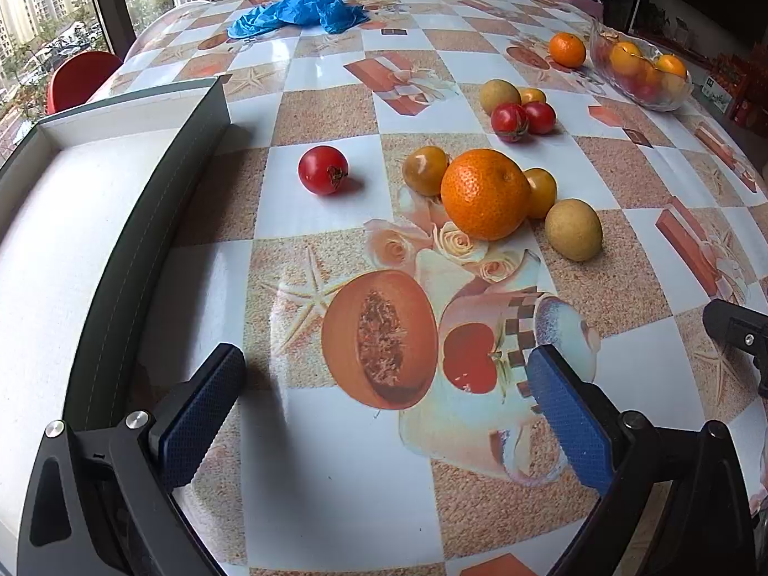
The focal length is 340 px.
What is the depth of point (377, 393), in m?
0.107
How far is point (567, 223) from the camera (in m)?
0.126
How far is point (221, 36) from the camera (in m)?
0.316
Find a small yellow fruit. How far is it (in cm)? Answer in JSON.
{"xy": [574, 229], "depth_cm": 12.4}
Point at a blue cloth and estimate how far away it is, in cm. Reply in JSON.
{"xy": [303, 5], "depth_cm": 28.4}
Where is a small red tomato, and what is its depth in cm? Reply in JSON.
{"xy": [322, 165], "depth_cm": 14.4}
